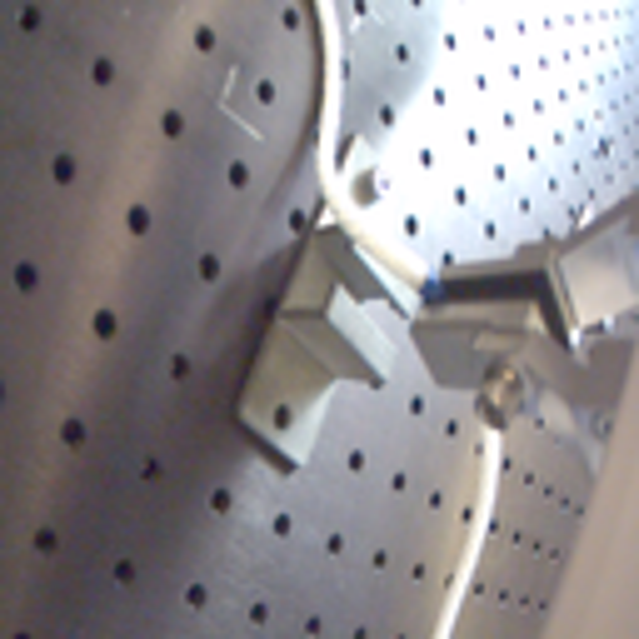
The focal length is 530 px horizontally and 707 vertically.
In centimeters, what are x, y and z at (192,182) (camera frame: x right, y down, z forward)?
(-3.9, -3.2, 15.2)

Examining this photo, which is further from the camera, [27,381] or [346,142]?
[346,142]

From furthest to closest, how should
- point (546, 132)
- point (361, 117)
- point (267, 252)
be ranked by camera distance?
point (546, 132)
point (361, 117)
point (267, 252)

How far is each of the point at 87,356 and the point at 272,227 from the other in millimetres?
66

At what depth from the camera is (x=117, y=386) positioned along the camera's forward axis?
13.8cm

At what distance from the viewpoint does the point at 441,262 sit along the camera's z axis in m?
0.218

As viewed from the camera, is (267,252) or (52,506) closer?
(52,506)

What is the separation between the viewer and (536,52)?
10.67 inches

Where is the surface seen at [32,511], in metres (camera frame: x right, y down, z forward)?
(-0.078, 0.038, 0.123)

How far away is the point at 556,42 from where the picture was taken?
0.941 ft

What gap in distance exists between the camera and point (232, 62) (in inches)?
6.24

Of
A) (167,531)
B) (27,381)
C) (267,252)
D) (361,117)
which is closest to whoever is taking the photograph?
(27,381)

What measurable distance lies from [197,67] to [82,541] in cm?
11.1

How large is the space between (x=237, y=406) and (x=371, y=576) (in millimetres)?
80

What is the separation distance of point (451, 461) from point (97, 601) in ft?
0.497

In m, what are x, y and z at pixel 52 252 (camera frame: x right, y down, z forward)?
(-0.072, -0.014, 0.127)

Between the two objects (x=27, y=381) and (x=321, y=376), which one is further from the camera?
(x=321, y=376)

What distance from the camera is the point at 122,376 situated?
0.139 meters

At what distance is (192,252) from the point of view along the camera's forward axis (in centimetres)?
15.2

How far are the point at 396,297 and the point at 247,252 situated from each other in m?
0.048

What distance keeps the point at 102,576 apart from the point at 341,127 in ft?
0.453

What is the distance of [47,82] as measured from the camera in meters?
0.124

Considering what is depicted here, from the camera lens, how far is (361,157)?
0.187m
